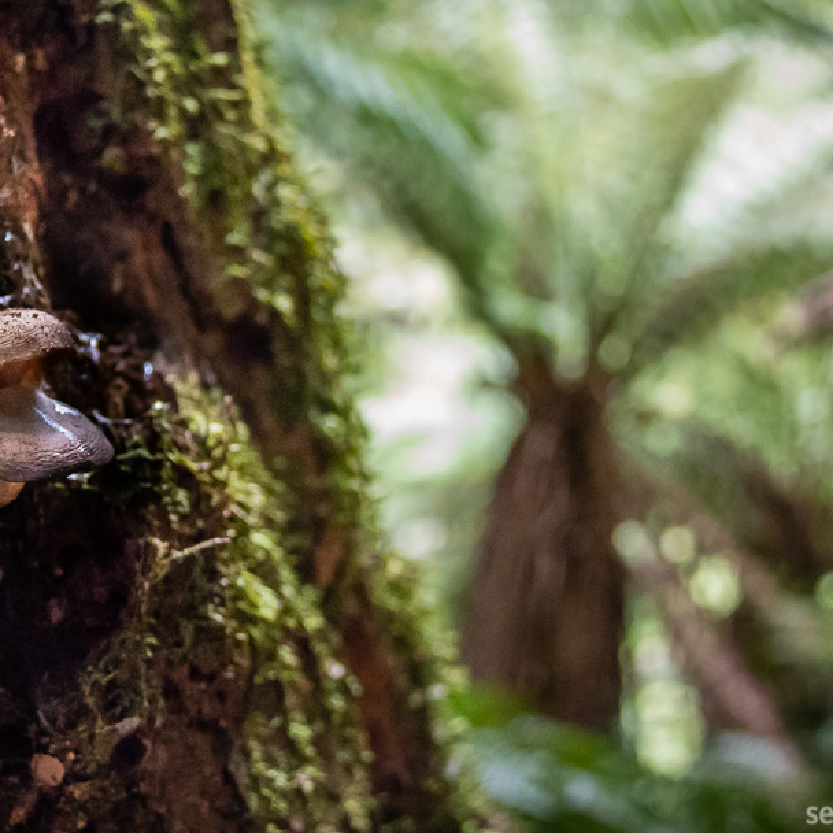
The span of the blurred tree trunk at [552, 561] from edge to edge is 40 centimetres.
